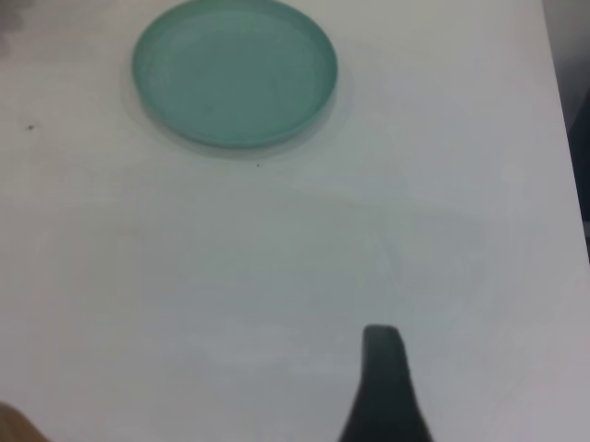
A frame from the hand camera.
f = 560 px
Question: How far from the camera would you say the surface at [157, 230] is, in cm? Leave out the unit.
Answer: 48.2

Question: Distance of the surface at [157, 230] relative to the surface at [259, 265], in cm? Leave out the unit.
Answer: 9.3

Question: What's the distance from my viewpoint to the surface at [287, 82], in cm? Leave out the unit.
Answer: 57.0

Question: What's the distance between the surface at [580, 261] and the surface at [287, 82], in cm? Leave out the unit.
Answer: 32.0

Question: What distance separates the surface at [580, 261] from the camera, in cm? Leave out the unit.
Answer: 50.1

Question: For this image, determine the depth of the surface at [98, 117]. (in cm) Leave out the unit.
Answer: 53.9

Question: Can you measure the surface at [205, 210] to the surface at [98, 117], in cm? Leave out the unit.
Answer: 14.6

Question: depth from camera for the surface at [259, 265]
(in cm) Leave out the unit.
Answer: 47.3

